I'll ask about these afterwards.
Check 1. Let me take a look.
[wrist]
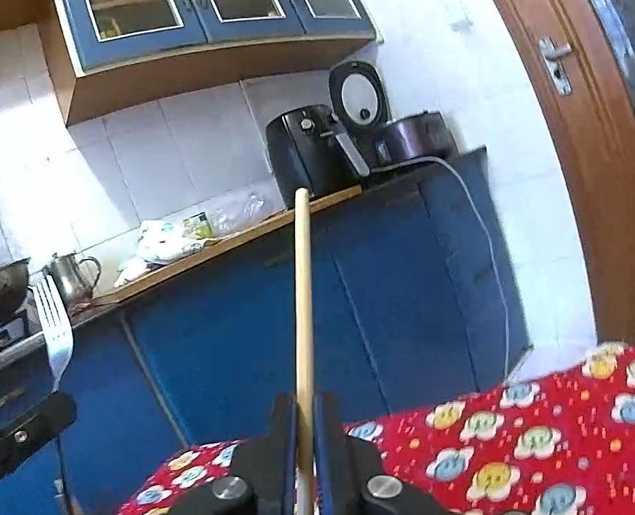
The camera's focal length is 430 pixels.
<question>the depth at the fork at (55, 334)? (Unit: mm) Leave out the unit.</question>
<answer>213</answer>
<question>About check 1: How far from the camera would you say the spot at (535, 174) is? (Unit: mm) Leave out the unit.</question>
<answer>1277</answer>
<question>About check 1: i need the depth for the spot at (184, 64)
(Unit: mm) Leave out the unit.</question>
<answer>1092</answer>
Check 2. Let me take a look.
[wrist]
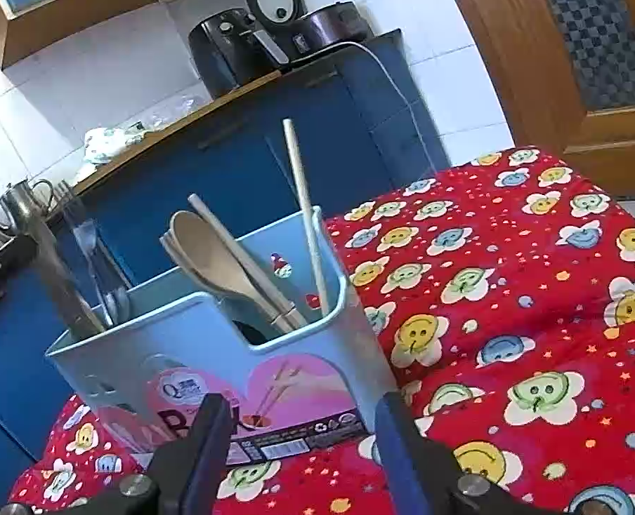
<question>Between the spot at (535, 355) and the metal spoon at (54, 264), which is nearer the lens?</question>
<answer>spot at (535, 355)</answer>
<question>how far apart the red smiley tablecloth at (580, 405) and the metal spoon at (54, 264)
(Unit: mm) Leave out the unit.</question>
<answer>319</answer>
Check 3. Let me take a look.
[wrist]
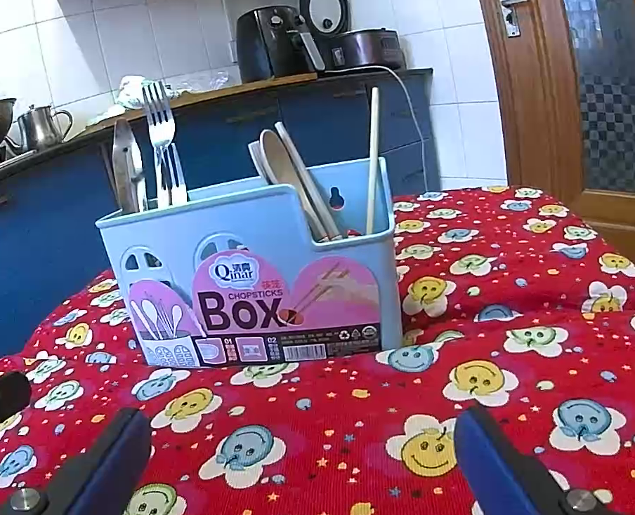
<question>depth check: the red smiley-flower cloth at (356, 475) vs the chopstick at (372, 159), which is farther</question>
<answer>chopstick</answer>
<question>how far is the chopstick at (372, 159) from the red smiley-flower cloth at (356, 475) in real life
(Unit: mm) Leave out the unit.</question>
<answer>189</answer>
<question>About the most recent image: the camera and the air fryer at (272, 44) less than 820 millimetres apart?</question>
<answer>Nope</answer>
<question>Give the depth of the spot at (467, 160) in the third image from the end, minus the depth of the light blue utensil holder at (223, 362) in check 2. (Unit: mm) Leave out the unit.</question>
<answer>1143</answer>
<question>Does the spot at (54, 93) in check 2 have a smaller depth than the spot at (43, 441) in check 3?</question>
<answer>Nope</answer>
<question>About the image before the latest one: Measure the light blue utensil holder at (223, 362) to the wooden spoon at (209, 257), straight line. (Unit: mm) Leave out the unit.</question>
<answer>61</answer>
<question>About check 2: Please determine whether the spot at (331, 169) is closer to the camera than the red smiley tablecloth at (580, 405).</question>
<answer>Nope</answer>
